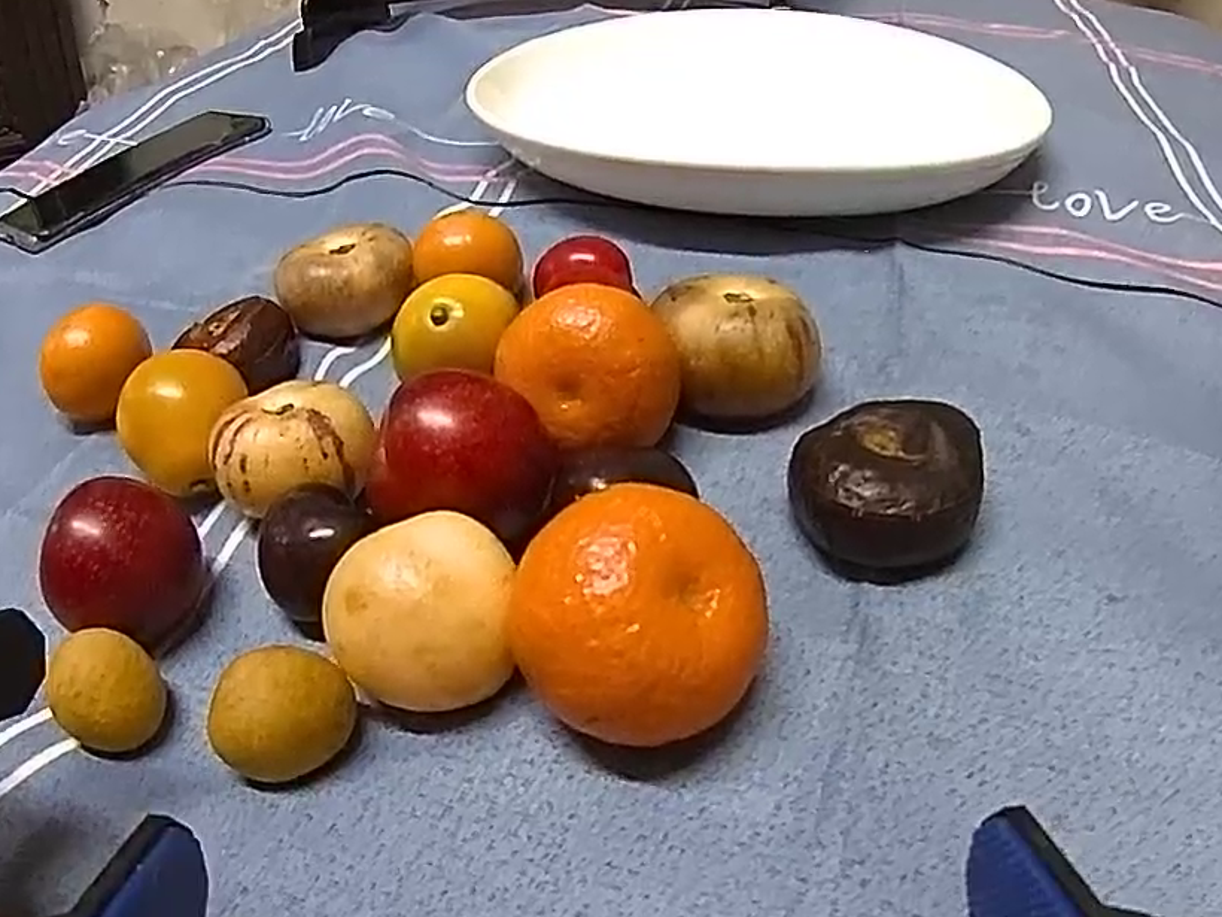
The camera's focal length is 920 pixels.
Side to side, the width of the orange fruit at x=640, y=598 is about 44 mm.
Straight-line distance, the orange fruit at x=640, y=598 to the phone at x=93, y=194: 431 mm.
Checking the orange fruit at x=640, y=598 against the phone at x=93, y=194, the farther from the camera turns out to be the phone.
